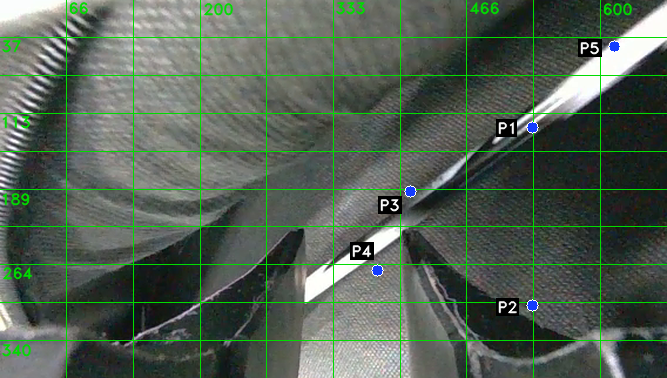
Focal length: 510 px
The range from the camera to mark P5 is 13 cm.
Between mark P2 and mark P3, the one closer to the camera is mark P2.
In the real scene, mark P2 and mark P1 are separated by 5 cm, point to point.
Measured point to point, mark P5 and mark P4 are 10 cm apart.
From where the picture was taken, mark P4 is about 18 cm away.
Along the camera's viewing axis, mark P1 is 14 cm out.
